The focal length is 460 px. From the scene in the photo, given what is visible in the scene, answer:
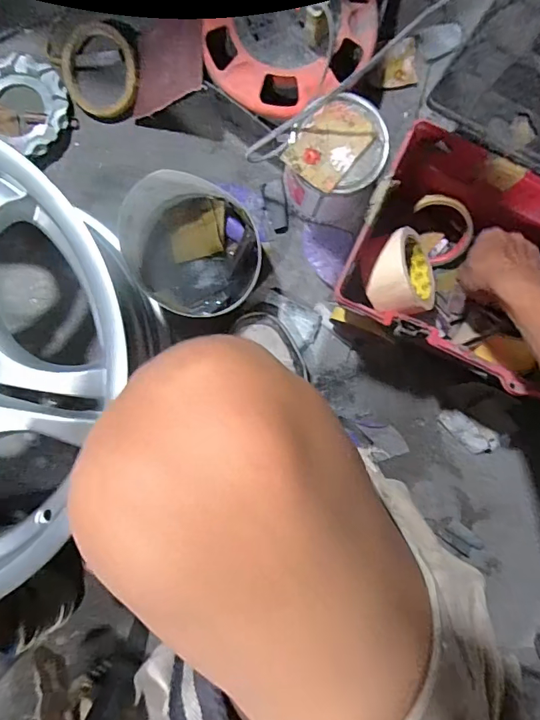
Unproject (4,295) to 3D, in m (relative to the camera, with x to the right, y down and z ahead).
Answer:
(-0.336, -0.082, 0.579)

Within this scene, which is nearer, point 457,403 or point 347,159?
point 347,159

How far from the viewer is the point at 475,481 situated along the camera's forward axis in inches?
25.12

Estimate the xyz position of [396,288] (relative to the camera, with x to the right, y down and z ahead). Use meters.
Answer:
(0.139, -0.079, 0.506)

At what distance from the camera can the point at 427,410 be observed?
2.081ft

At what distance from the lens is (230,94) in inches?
20.54

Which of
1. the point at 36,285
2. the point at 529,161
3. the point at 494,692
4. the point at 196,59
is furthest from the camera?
the point at 36,285

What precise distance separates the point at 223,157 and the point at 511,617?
74.8cm

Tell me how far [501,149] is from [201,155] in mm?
355

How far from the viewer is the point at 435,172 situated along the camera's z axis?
51.5cm

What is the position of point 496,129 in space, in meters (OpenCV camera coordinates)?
(0.219, -0.223, 0.443)

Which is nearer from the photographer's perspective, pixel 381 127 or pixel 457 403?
pixel 381 127

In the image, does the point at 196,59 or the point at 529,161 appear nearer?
the point at 529,161

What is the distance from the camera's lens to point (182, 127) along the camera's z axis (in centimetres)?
58.9

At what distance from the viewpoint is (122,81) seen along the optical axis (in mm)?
581

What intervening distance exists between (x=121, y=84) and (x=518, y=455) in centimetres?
72.3

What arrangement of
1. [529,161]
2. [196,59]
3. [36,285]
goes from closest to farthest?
1. [529,161]
2. [196,59]
3. [36,285]

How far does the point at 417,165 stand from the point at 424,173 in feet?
0.043

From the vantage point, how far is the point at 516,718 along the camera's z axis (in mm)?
288

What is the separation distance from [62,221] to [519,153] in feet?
1.433

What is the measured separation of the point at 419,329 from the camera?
1.544ft

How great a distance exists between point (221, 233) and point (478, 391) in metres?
0.408

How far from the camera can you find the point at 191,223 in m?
0.562
